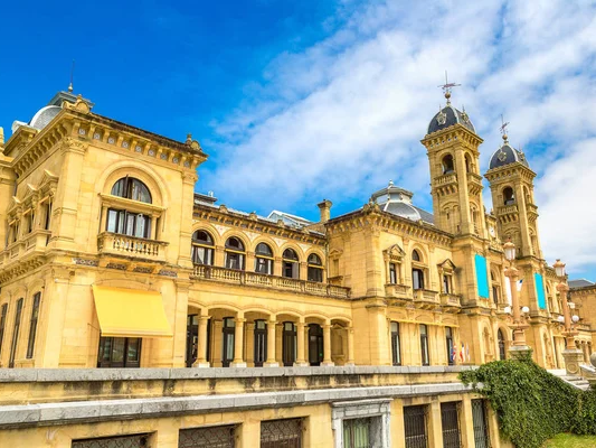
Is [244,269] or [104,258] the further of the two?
[244,269]

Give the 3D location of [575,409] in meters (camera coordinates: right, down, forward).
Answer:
(12.72, 8.49, 22.42)

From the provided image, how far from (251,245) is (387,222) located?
9888 millimetres

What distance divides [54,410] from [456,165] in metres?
38.4

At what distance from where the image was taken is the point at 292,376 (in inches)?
491

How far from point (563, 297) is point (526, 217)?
24656 mm

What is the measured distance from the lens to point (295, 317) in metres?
30.0

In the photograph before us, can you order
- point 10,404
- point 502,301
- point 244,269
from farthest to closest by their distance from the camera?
point 502,301 → point 244,269 → point 10,404

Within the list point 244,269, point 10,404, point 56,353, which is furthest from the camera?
point 244,269

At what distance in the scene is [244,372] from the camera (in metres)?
11.8

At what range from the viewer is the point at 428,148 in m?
44.3

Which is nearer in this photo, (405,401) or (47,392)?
(47,392)

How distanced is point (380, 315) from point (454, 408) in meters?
15.4

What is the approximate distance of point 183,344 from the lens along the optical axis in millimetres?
21278

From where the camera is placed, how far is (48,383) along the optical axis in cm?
927

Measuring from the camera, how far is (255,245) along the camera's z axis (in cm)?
3106

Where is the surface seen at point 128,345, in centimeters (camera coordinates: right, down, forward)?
(-693, 495, 2039)

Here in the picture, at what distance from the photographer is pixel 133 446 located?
9.70m

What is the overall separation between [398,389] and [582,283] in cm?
7091

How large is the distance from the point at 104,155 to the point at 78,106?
2.16 m

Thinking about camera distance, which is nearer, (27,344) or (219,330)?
(27,344)

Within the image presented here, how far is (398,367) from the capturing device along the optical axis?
1506 centimetres

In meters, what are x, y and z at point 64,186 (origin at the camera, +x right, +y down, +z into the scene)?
(-9.31, -1.49, 19.98)
